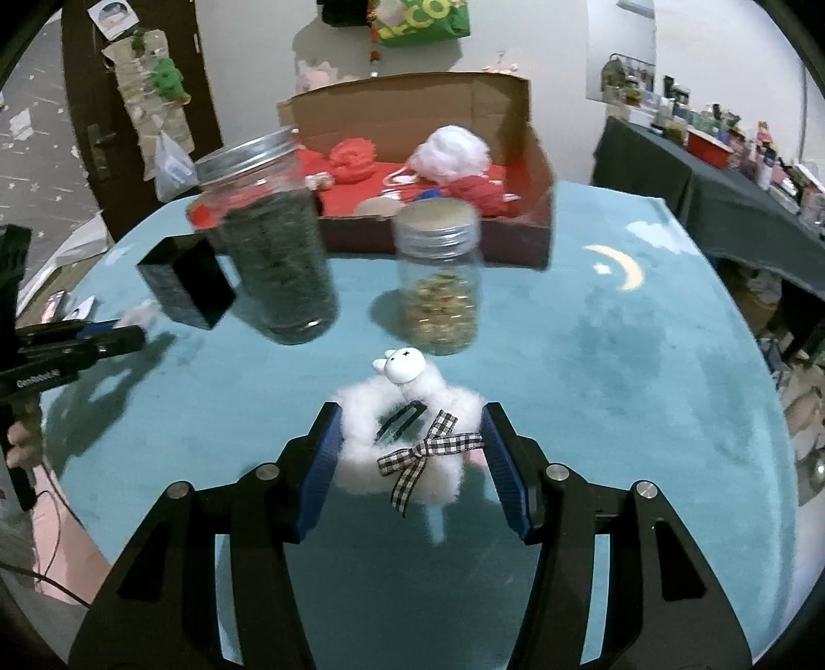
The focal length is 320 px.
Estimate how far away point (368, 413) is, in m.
0.114
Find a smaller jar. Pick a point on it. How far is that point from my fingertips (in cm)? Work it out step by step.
Where the fingertips would meet: pixel (412, 416), depth ≈ 12.9 cm
Smaller jar: pixel (436, 233), depth ≈ 13.3 cm
Forward = object depth - fingertip depth = 13.3 - 12.9 = 0.4 cm
Right of the fingertips ≈ 1.1 cm
Down from the fingertips ≈ -7.8 cm
Distance = √(forward² + right² + down²) = √(0.4² + 1.1² + (-7.8)²) = 7.9 cm
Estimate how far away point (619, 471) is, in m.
0.118
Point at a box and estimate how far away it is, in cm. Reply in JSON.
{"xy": [396, 112], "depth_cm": 37.7}
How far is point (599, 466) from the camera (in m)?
0.123
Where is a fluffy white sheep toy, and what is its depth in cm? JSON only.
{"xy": [405, 378], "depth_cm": 11.7}
